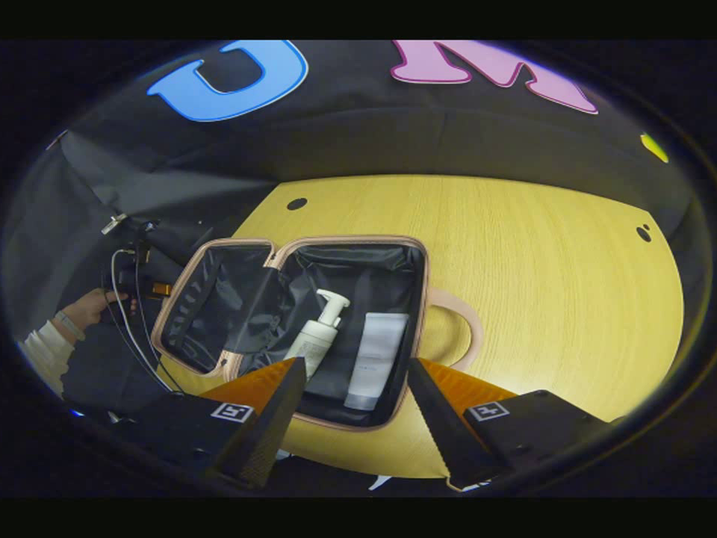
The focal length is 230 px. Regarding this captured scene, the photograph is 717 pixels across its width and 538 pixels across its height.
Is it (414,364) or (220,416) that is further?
(414,364)

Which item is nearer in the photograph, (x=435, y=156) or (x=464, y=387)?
(x=464, y=387)

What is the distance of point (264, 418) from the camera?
6.5cm

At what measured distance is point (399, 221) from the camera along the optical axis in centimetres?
41.1

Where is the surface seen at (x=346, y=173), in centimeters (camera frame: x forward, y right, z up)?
(54.2, -2.9, 28.5)

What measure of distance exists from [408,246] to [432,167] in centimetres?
30.3

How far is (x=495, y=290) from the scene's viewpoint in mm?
292

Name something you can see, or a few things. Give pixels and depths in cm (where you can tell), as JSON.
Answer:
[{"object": "desk", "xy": [543, 284]}, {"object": "pale tube", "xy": [379, 351], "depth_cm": 26.0}, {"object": "white pump bottle", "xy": [319, 336]}, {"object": "white sleeve", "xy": [46, 351]}]

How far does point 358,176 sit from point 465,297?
1.437ft

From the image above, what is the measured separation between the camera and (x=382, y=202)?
0.459 metres

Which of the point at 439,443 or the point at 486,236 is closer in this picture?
the point at 439,443

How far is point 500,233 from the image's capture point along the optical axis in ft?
1.140

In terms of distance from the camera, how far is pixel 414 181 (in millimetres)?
478

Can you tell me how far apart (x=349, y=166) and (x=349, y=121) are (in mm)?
164

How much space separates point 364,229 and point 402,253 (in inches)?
5.76

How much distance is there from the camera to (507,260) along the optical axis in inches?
12.35

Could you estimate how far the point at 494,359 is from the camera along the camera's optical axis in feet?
0.782

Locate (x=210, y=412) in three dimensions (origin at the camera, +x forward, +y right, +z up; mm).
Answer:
(54, -58, -63)
